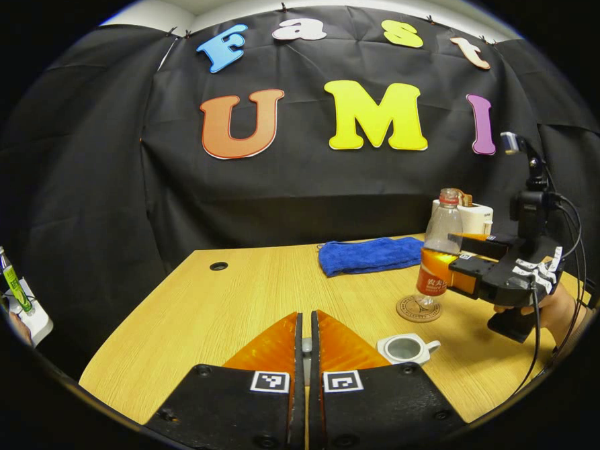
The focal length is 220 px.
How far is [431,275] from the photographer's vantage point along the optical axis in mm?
284

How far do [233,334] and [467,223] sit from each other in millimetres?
647

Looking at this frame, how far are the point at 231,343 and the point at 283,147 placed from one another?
61.2 centimetres

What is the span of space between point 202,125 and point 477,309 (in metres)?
0.971

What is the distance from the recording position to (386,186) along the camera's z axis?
64.9 cm

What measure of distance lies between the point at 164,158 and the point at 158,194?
0.510 feet

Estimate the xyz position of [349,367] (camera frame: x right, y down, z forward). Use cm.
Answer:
(2.2, 7.4, 7.6)

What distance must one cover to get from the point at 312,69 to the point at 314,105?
0.582ft

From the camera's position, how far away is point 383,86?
1.803 feet

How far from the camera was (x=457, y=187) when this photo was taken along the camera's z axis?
62.7 centimetres

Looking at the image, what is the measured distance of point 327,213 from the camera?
68.5cm

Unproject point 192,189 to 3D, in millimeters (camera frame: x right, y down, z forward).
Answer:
(-371, -140, 667)

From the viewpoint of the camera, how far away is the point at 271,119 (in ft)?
2.051

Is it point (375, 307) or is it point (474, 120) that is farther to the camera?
point (474, 120)

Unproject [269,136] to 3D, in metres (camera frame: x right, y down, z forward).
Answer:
(-0.102, -0.323, 0.635)

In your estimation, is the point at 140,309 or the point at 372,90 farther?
the point at 372,90

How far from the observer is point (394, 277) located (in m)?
0.463

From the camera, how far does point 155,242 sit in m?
0.688

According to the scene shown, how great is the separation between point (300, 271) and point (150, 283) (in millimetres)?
617

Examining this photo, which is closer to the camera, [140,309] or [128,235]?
[140,309]

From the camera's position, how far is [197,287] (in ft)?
1.464
